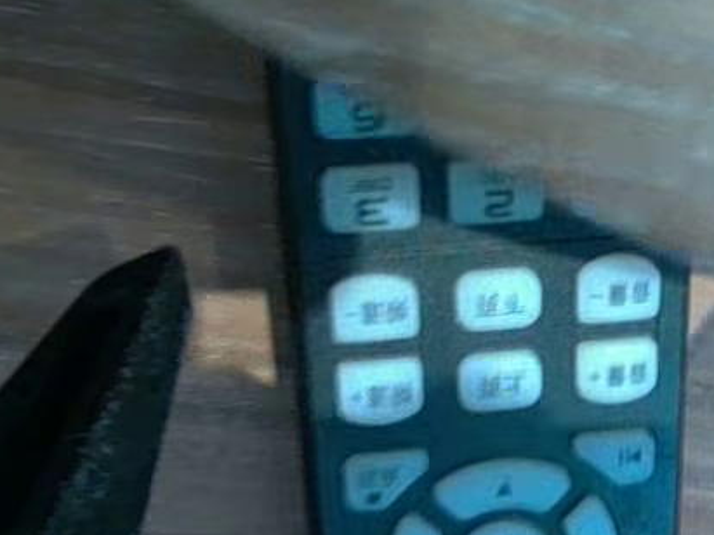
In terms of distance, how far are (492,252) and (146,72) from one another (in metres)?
0.050

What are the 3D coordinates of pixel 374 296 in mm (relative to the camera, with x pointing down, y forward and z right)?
(4, 133, 2)

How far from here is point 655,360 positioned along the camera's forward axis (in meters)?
0.138

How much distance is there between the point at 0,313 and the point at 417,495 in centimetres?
6.0

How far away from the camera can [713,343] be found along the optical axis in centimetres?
15.7

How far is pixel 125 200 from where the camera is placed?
0.150 m

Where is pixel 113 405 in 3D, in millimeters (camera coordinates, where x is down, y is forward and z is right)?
(12, 99, -21)

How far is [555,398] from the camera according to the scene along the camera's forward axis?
0.138 meters

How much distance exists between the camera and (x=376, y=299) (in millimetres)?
133

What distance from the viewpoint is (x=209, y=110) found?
148mm

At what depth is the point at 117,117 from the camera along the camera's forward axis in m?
0.148

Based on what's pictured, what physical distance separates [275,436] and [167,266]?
1.89 inches

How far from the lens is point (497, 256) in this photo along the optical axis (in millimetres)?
132

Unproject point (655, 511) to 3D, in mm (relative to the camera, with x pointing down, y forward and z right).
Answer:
(32, 143, 39)

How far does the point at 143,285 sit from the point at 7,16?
0.162 ft

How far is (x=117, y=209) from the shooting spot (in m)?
0.150

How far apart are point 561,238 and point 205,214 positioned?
0.156ft

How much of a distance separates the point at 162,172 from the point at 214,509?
0.048 m
